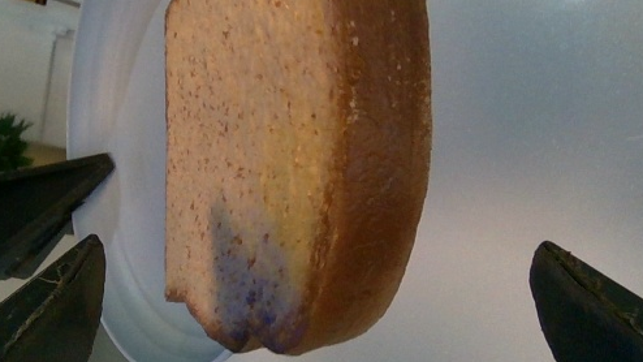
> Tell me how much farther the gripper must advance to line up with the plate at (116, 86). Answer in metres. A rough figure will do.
The plate at (116, 86): 0.20 metres.
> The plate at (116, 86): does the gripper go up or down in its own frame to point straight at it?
Shift down.
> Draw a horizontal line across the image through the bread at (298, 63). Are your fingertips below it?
Yep.
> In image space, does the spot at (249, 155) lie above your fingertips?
Yep.
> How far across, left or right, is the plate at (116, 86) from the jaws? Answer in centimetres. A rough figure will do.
10 centimetres to the left.
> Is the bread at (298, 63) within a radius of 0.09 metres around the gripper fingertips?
yep
